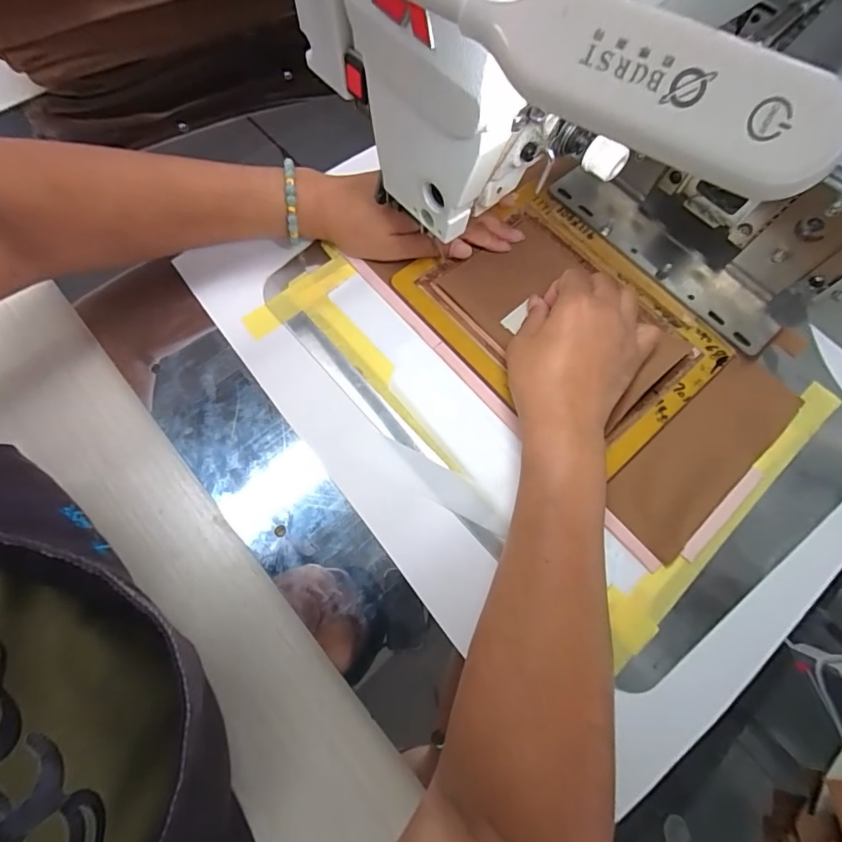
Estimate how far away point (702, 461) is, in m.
0.33
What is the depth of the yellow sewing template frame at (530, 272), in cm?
35.8
